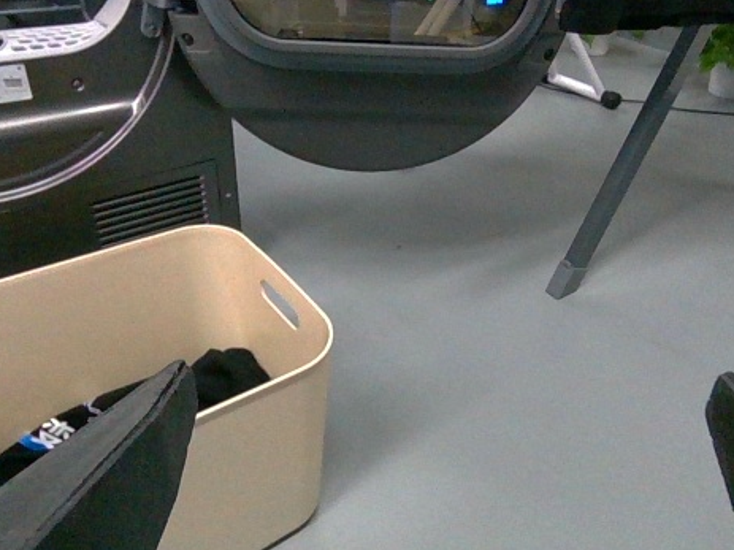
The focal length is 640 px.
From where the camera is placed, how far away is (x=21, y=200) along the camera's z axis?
0.758 metres

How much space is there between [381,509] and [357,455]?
0.249 feet

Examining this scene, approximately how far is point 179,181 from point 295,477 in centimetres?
45.4

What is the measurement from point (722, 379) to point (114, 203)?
0.826m

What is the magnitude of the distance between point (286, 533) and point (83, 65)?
1.883ft

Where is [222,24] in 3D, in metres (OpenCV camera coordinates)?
(-0.166, -0.289, 0.730)

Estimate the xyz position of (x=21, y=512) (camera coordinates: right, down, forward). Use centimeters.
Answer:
(-3.7, 2.5, 6.8)

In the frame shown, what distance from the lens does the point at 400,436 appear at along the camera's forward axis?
2.498ft

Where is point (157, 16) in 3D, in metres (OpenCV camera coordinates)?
(-0.251, -0.310, 0.762)

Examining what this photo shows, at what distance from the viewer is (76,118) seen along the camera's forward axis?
29.90 inches

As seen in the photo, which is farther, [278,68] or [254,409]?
[278,68]

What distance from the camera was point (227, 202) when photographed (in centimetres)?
90.9

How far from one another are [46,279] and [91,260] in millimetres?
44

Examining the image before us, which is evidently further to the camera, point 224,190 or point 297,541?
point 224,190

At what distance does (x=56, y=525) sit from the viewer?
0.219 ft

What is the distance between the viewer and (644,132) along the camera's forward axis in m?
0.993

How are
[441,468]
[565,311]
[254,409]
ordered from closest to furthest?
[254,409] → [441,468] → [565,311]

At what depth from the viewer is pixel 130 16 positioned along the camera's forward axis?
0.752 metres

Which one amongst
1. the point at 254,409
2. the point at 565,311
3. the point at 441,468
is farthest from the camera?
the point at 565,311

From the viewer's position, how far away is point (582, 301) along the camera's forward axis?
1013 mm

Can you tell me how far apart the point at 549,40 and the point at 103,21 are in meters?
0.570

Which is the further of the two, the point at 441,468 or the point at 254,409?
the point at 441,468

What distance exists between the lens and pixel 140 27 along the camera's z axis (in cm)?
76.1
